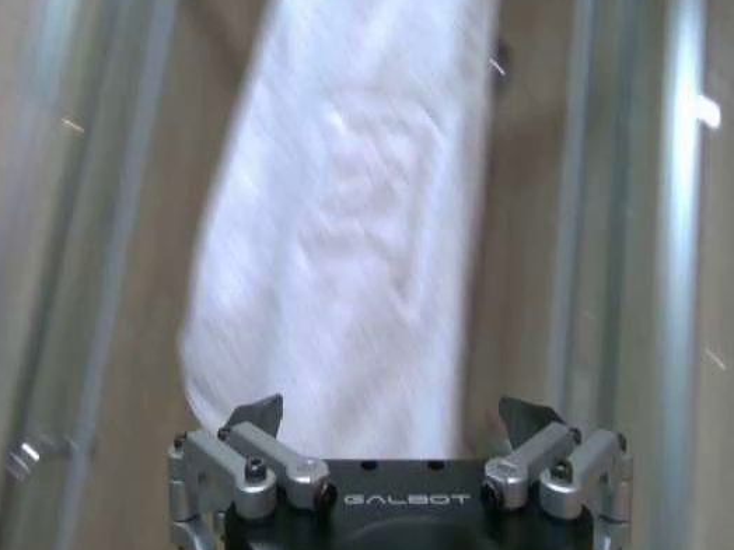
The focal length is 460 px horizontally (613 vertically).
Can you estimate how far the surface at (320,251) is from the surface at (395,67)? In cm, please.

~10.7 centimeters

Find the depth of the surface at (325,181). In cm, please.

~30.0 centimeters

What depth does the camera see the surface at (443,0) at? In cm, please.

~31.5 centimeters

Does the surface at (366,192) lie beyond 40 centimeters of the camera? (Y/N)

N

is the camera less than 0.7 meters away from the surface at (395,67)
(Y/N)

Y

